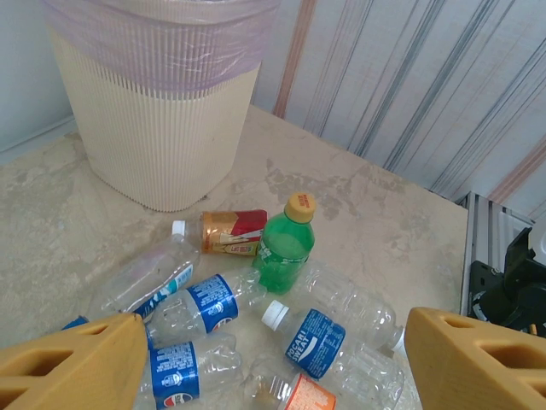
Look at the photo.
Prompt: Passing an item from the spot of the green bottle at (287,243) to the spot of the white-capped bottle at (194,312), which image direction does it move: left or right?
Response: left

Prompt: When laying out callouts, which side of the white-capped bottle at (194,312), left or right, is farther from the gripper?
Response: left

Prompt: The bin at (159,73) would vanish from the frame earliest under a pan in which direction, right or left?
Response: right

